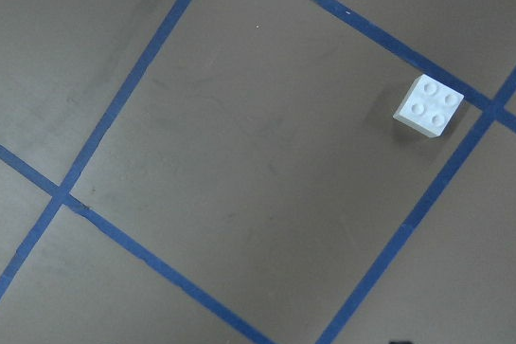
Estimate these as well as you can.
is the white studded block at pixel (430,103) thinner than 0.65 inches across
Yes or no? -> No.
